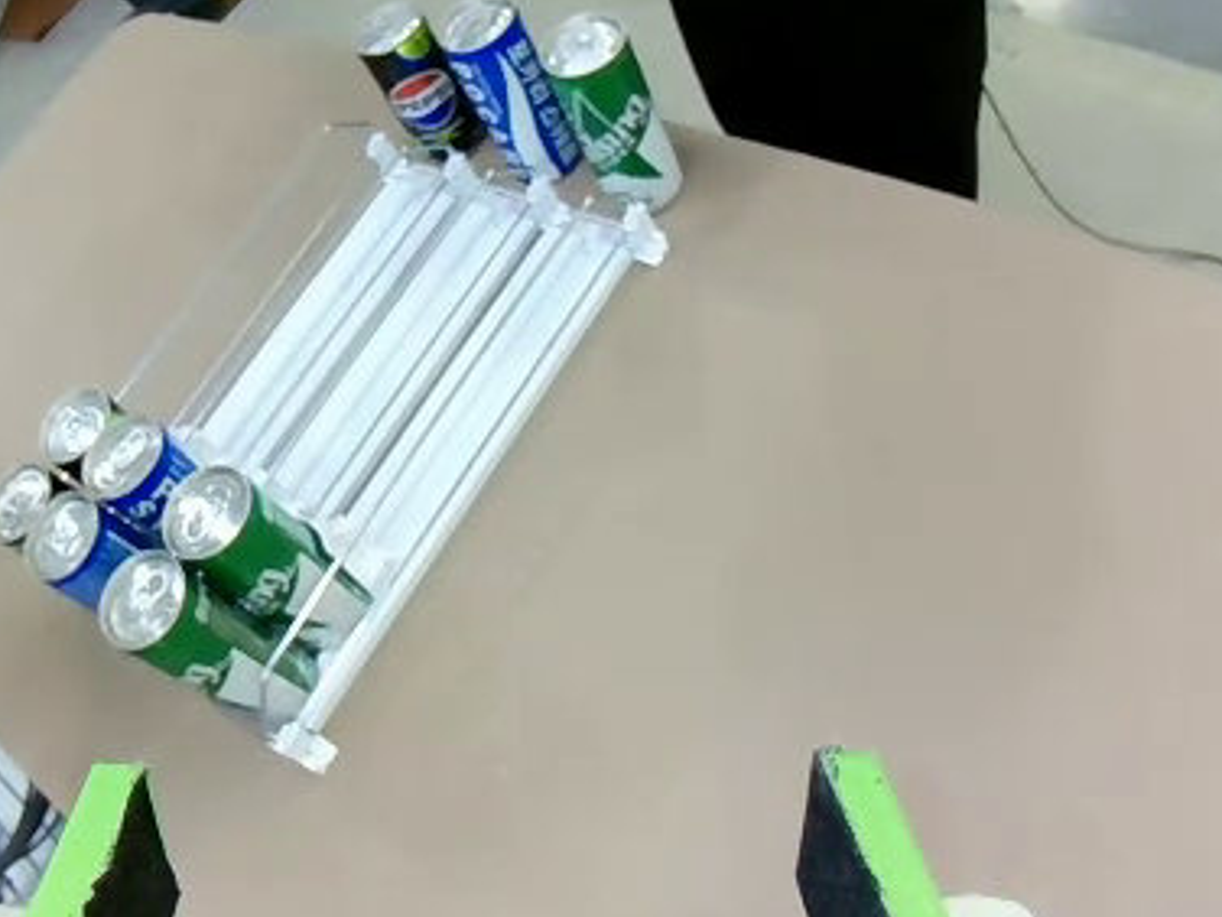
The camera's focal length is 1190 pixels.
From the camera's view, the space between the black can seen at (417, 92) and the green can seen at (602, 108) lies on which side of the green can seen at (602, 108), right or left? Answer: left
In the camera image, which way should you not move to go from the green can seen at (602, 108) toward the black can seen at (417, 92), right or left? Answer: right
